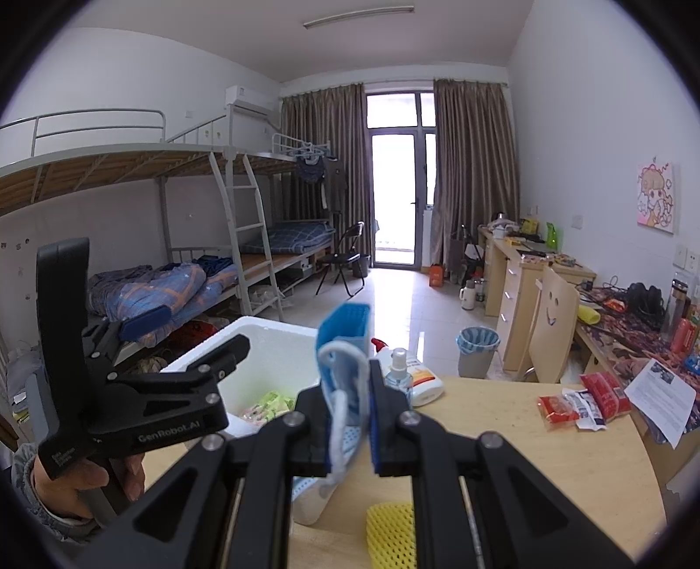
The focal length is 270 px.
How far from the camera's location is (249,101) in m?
2.577

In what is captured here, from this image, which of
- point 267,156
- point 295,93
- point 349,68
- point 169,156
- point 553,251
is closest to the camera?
point 169,156

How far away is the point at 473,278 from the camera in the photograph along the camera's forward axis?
2.542 m

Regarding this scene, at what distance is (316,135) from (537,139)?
288.5cm

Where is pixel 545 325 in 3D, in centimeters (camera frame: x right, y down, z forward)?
(75.4, 10.7, 83.2)

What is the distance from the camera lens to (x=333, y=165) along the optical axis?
314.7 cm

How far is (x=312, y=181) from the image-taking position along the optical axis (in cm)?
271.6

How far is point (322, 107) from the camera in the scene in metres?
3.144

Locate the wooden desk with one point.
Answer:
[576, 467]

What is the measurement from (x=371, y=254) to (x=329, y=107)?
2.270m

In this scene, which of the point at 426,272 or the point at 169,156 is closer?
the point at 169,156

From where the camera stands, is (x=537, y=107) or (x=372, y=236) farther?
(x=372, y=236)

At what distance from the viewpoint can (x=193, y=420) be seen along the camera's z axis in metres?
0.104

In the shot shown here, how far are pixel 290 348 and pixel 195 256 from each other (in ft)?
8.019

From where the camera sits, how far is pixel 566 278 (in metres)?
1.177

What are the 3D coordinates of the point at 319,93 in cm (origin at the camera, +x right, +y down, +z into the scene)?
(-46.1, -301.0, 309.4)

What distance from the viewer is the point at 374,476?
0.284 meters

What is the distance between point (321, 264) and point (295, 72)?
118.77 inches
